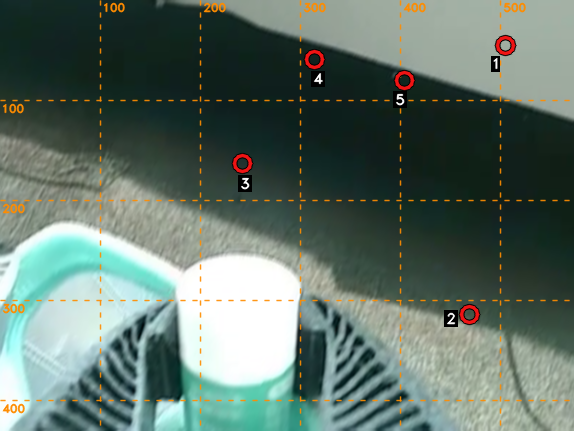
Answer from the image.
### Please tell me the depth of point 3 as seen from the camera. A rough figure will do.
approximately 400 millimetres

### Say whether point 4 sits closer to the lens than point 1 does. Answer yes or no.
no

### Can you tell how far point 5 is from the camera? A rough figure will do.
approximately 423 millimetres

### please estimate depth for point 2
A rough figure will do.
approximately 338 millimetres

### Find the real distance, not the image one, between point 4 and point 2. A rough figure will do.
approximately 198 millimetres

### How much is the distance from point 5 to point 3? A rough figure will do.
approximately 119 millimetres

